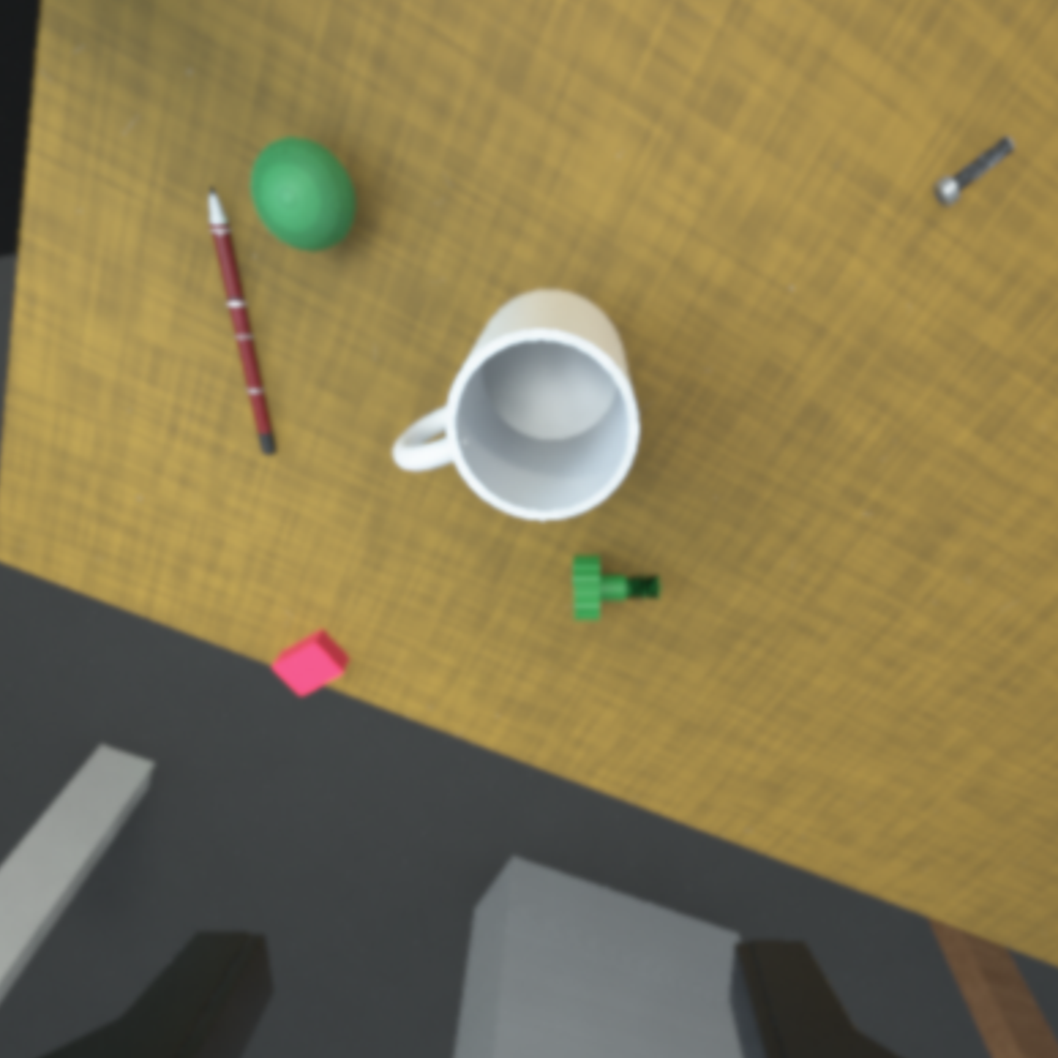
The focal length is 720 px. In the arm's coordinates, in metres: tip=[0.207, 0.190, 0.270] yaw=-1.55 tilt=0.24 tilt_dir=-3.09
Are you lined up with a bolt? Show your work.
Bolt: pixel (606, 587)
Going straight down, the gripper lands at: (559, 369)
Offset right in the image ≈ 0.027 m
Offset up in the image ≈ -0.117 m
Image right, in the arm's axes = (cos(yaw), sin(yaw)) = (cos(-1.55), sin(-1.55)) = (0.021, -1.000)
Image up, in the arm's axes = (-sin(yaw), cos(yaw)) = (1.000, 0.021)
Move = offset right · image right + offset up · image up = 0.027 · (0.021, -1.000) + (-0.117) · (1.000, 0.021) = (-0.116, -0.029) m
Target = tip + move = (0.207, 0.190) + (-0.116, -0.029) = (0.091, 0.161) m
Distance to move = √((-0.116)² + (-0.029)²) = 0.120 m
Lined up (within 0.02 m)? 0.120 ≥ 0.02, so no
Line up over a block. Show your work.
Block: pixel (312, 661)
Going straight down, the gripper lands at: (559, 369)
Offset right in the image ≈ -0.157 m
Offset up in the image ≈ -0.177 m
Image right, in the arm's axes = (cos(yaw), sin(yaw)) = (cos(-1.55), sin(-1.55)) = (0.021, -1.000)
Image up, in the arm's axes = (-sin(yaw), cos(yaw)) = (1.000, 0.021)
Move = offset right · image right + offset up · image up = -0.157 · (0.021, -1.000) + (-0.177) · (1.000, 0.021) = (-0.180, 0.153) m
Target = tip + move = (0.207, 0.190) + (-0.180, 0.153) = (0.027, 0.343) m
Distance to move = √((-0.180)² + 0.153²) = 0.236 m
Lined up to begin with (within 0.02 m)? 0.236 ≥ 0.02, so no
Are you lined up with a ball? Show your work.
Ball: pixel (304, 194)
Going straight down, the gripper lands at: (559, 369)
Offset right in the image ≈ -0.102 m
Offset up in the image ≈ 0.077 m
Image right, in the arm's axes = (cos(yaw), sin(yaw)) = (cos(-1.55), sin(-1.55)) = (0.021, -1.000)
Image up, in the arm's axes = (-sin(yaw), cos(yaw)) = (1.000, 0.021)
Move = offset right · image right + offset up · image up = -0.102 · (0.021, -1.000) + 0.077 · (1.000, 0.021) = (0.075, 0.104) m
Target = tip + move = (0.207, 0.190) + (0.075, 0.104) = (0.282, 0.294) m
Distance to move = √(0.075² + 0.104²) = 0.128 m
Lined up (within 0.02 m)? 0.128 ≥ 0.02, so no
